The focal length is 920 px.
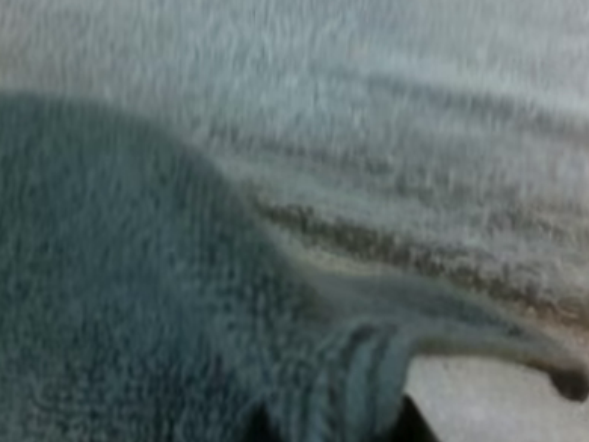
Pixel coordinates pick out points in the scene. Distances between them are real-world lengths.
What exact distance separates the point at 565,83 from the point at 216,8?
16.9cm

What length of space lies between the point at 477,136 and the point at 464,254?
50 millimetres

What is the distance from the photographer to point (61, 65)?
1.577 feet

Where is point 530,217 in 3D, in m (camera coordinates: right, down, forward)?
(0.097, -0.001, 0.378)

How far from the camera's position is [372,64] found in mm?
412

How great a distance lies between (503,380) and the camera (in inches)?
14.83

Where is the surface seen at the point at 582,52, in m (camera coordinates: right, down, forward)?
(0.116, -0.068, 0.376)

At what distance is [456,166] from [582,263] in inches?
2.56

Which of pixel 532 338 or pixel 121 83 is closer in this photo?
pixel 532 338

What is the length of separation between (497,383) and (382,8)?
17.1 centimetres

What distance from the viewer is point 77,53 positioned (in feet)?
1.56

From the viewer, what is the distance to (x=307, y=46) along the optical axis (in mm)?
425

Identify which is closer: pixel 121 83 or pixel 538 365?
pixel 538 365

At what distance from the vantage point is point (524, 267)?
0.38 m

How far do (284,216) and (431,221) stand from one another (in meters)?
0.07

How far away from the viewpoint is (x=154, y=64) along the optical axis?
18.01 inches

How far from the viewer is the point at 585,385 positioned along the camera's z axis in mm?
363

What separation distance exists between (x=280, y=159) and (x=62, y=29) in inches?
5.75

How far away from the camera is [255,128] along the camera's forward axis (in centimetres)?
43.2

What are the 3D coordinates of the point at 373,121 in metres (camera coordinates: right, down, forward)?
(0.035, -0.044, 0.409)

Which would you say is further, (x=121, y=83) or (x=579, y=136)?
(x=121, y=83)
